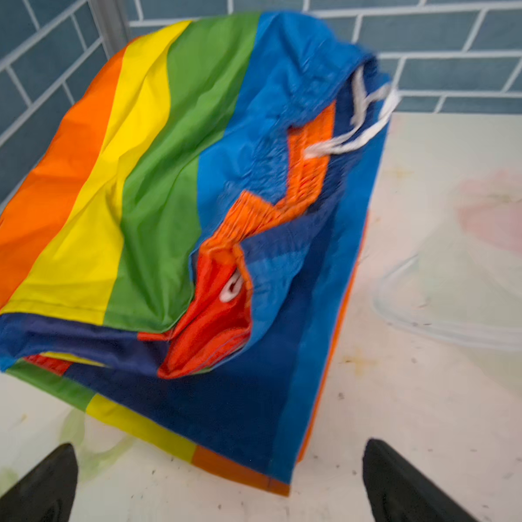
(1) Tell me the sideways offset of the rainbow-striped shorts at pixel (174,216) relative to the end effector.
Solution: Left by 2.7 cm.
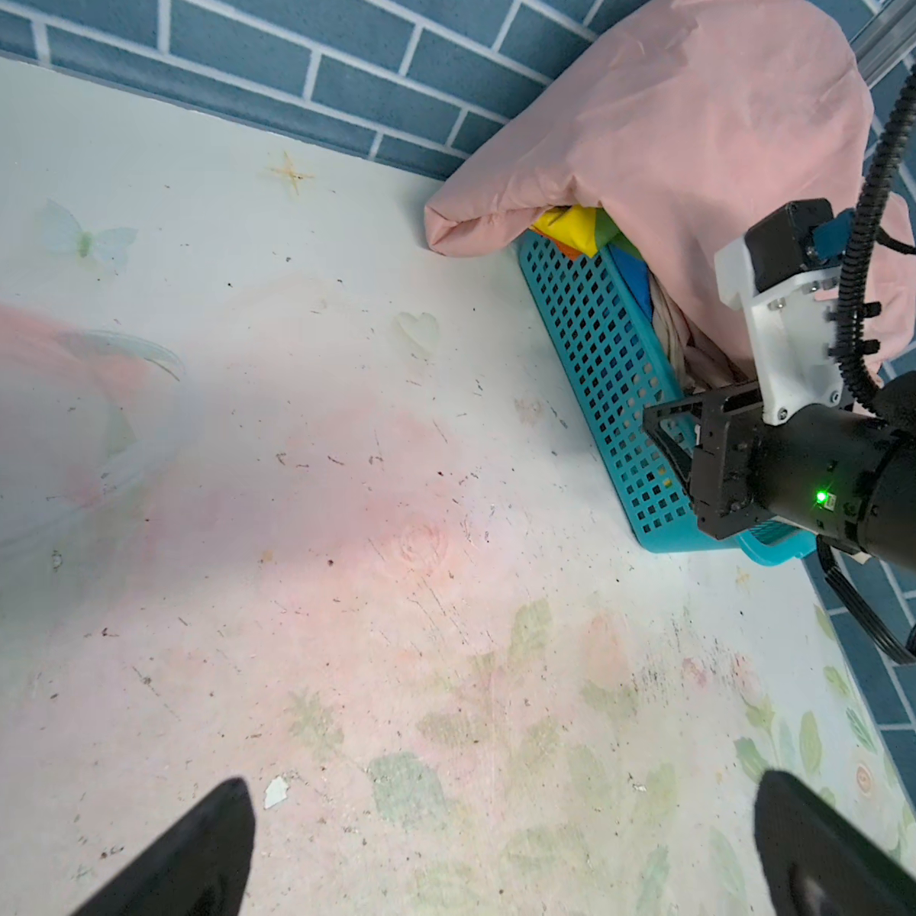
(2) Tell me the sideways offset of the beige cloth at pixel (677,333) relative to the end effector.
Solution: Right by 12.3 cm.
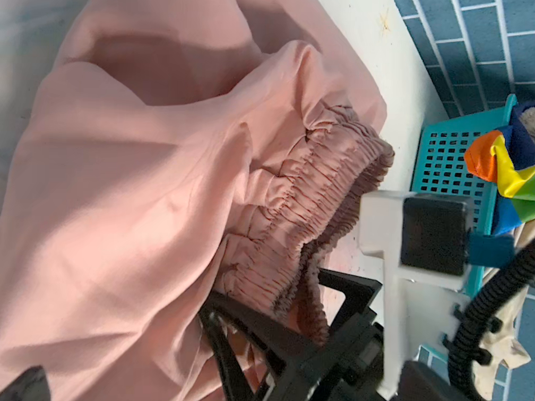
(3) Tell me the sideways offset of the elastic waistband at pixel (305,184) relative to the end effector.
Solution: Right by 5.1 cm.
